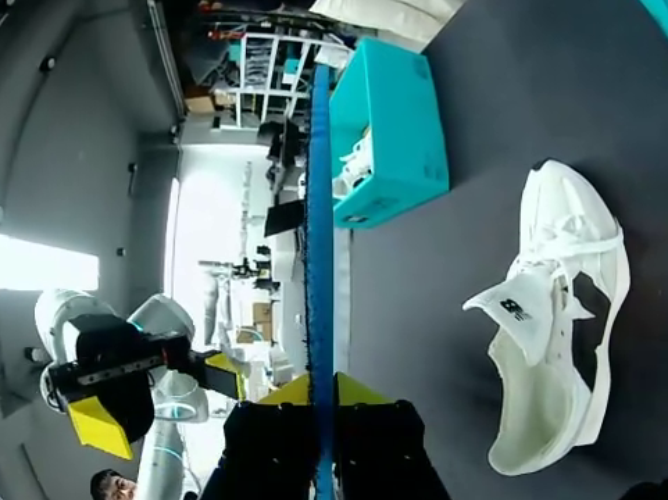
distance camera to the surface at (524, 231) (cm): 24
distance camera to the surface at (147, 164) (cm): 416
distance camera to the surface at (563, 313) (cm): 16
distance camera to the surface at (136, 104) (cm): 334
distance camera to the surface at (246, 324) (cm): 418
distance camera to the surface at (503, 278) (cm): 33
